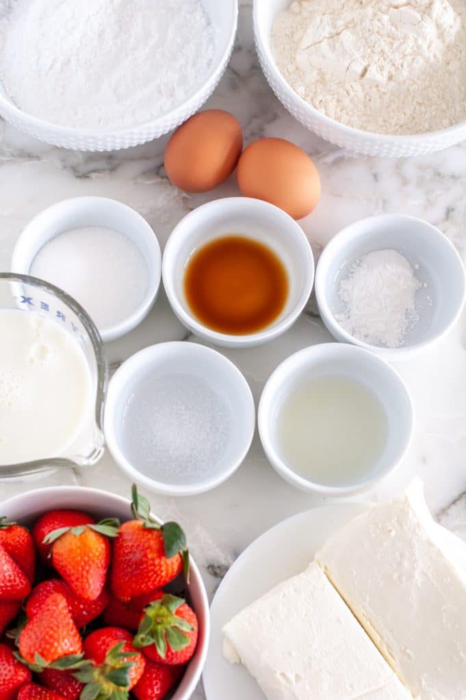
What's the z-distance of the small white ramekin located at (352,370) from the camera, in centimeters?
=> 74.0cm.
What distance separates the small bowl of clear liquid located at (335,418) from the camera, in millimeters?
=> 740mm.
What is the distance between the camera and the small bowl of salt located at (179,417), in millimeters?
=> 735mm.
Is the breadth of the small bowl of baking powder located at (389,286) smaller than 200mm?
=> Yes.
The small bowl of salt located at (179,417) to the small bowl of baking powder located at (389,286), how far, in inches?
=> 5.8in.
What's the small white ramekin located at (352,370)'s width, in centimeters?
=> 8.8cm.
